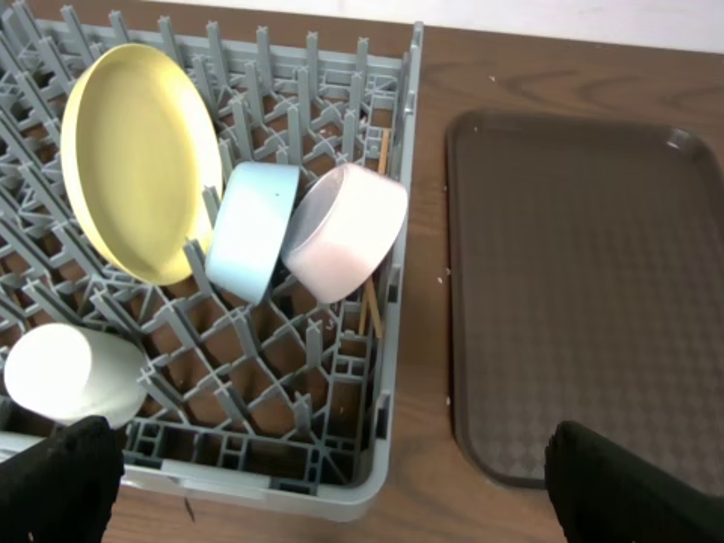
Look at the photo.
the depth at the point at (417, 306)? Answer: Roughly 18.2 inches
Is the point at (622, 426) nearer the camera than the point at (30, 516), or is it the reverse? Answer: The point at (30, 516)
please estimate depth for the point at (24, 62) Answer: Roughly 21.8 inches
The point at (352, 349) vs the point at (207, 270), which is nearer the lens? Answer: The point at (207, 270)
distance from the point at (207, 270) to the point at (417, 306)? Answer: Roughly 7.8 inches
